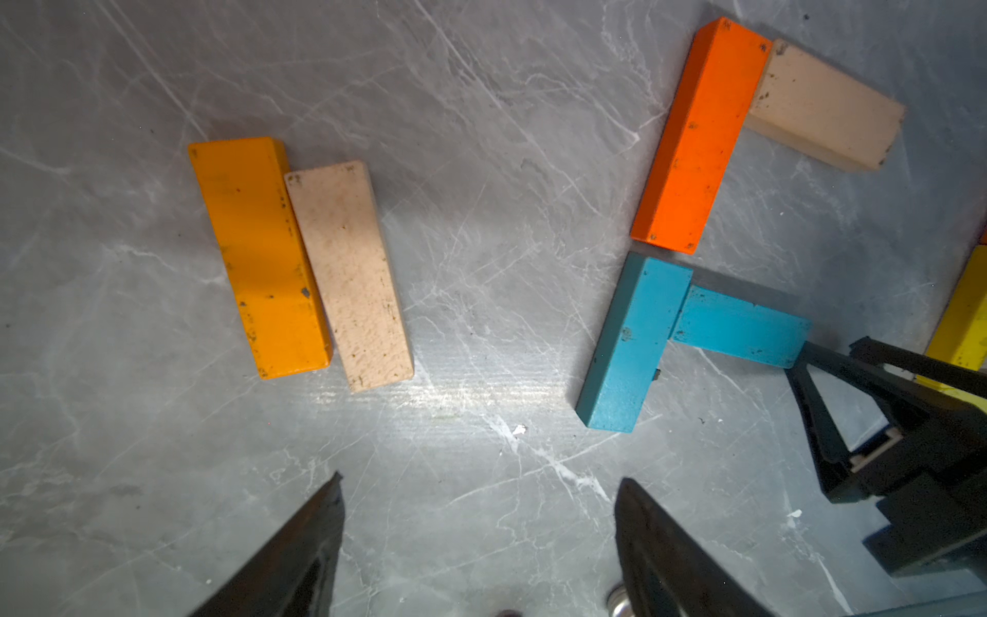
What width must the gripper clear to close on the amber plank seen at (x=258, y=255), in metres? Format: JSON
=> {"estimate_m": 0.030}
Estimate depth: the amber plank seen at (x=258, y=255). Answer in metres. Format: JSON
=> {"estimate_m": 0.133}
